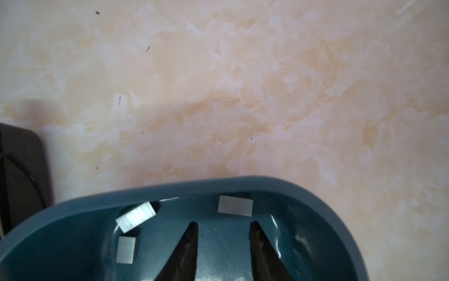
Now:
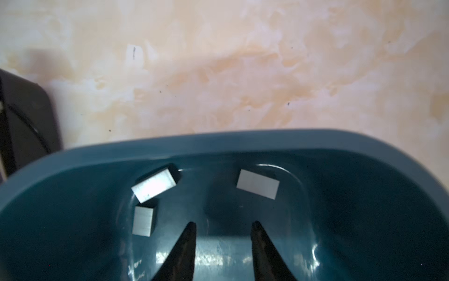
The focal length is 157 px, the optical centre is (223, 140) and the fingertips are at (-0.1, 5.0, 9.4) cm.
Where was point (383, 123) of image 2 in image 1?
[329, 151]
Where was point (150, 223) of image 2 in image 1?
[133, 251]
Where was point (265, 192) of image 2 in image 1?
[242, 211]
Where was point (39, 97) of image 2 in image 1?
[32, 142]
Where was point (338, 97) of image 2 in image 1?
[291, 131]
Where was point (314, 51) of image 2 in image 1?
[270, 95]
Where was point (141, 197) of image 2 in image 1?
[124, 227]
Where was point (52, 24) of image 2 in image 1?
[46, 79]
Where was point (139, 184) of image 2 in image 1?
[123, 216]
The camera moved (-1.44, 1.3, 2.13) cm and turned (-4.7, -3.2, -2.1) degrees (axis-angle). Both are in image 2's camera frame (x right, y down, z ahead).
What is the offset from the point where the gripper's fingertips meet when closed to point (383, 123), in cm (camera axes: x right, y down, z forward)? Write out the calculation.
Same point in image 1: (329, 151)
Lens distortion: small
Corrected for the turn = (329, 151) rotated by (4.7, 3.2, 2.1) degrees = (342, 142)
Disparity in x = 342 - 383 = -41 px
Pixels from centre = 342 - 223 = 119 px
Depth = (focal length * move right - pixels from centre * move ahead) / disparity = (157 * (-1.44) - 119 * 2.13) / (-41) = (-226.08 - 253.47) / (-41) = -479.55 / (-41) = 11.7 cm
Right of the camera = (x - centre x) * depth / focal length = (383 - 223) * 11.7 / 157 = 11.9 cm
Down from the camera = (y - centre y) * depth / focal length = (123 - 140) * 11.7 / 157 = -1.3 cm
From the fingertips = (right, down, depth) - fingertips = (11.9, -1.3, 11.7) - (-0.1, 5.0, 9.4) = (12.0, -6.3, 2.3) cm
Would closing now pinch that exact spot? no
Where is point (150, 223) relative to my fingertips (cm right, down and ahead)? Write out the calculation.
Same point in image 1: (133, 251)
Lens distortion: small
Corrected for the turn = (133, 251) rotated by (4.7, 3.2, 2.1) degrees = (145, 227)
Disparity in x = 145 - 150 = -5 px, too small to triangulate
Depth by eye: about 10.5 cm
Right of the camera: about -4.8 cm
Down from the camera: about 5.1 cm
From the fingertips = (right, down, depth) - fingertips = (-4.8, 5.1, 10.5) - (-0.1, 5.0, 9.4) = (-4.7, 0.1, 1.1) cm
Would closing now pinch that exact spot? maybe
